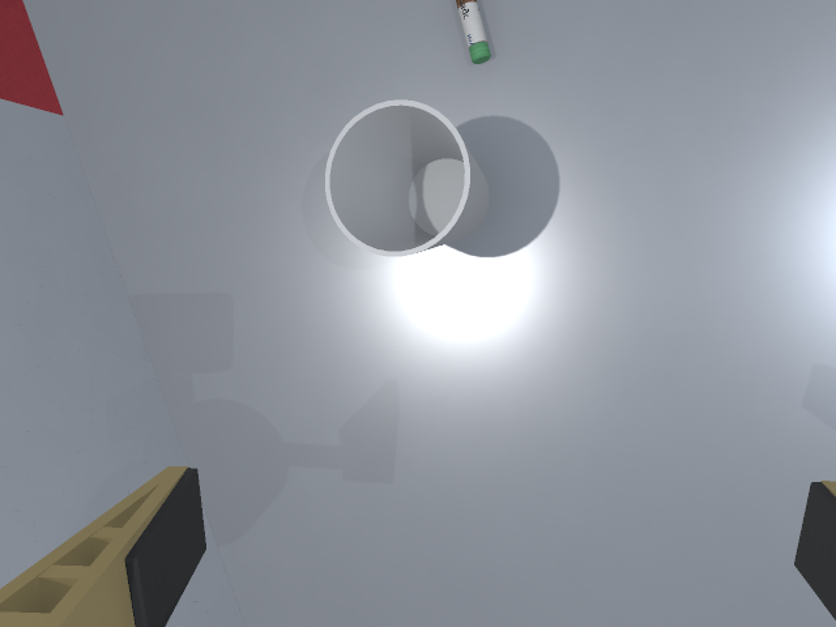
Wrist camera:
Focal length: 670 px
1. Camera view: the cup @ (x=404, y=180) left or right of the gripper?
left
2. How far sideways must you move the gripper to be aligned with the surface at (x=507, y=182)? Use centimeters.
right 3.2 cm
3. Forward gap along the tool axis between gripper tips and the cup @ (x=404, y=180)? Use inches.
13.9 in
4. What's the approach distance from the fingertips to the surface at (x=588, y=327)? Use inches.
12.2 in
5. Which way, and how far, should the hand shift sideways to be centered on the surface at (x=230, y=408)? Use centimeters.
left 17.6 cm
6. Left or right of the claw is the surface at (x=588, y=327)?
right
